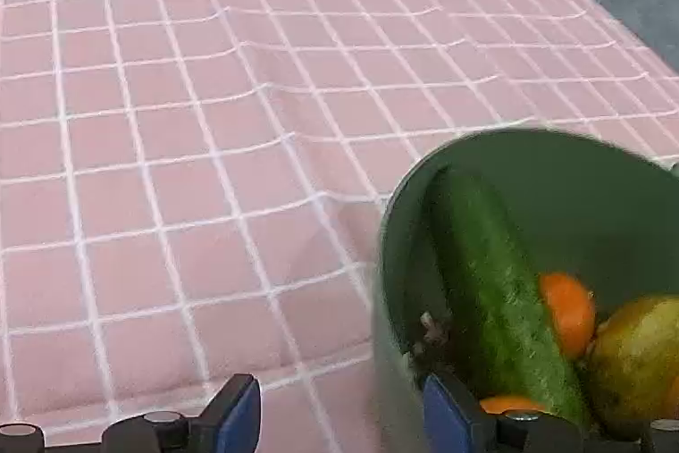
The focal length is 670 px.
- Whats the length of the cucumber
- About 9.2 centimeters.
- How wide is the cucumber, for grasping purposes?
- About 3.5 centimeters.
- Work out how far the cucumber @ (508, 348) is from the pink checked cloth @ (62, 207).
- About 21.5 centimeters.
